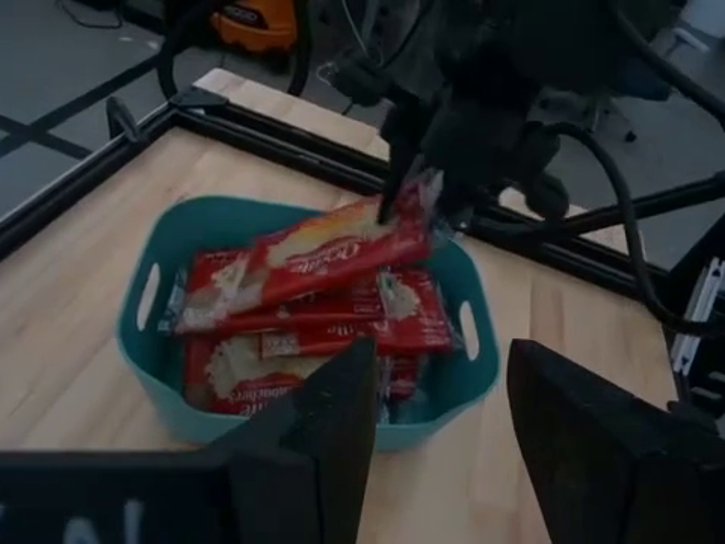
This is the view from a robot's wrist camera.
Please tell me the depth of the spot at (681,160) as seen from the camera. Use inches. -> 118.6 inches.
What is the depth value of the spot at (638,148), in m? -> 2.978 metres.
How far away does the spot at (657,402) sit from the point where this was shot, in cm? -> 53.1 centimetres.
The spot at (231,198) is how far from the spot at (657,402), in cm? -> 51.0 centimetres.
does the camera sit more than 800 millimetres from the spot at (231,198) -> No.
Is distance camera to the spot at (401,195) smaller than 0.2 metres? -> No.
